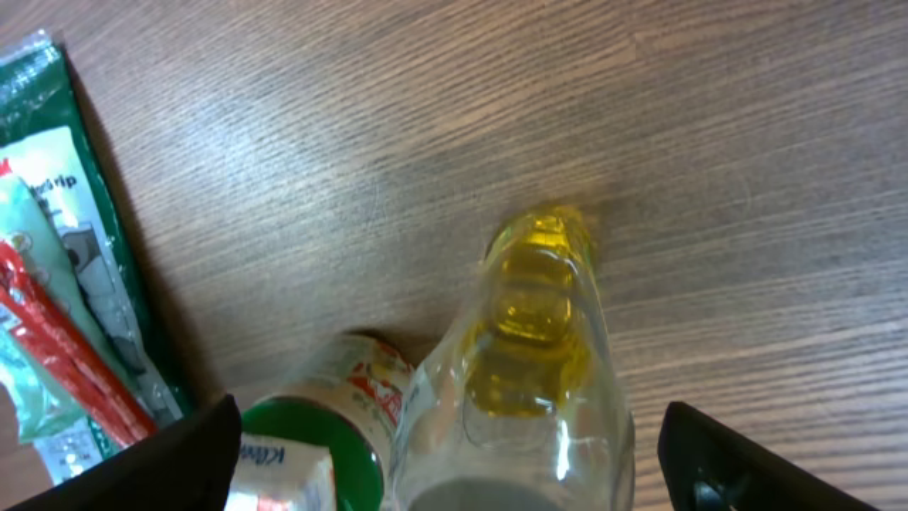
Which direction, left or right in the image, do you nudge the green-lidded jar at <332, 410> to move it farther from the green packet at <46, 148>?
right
To make space for a caption beside the green packet at <46, 148>, away from the green-lidded jar at <332, 410>, should the image be padded on the right or left edge?
left
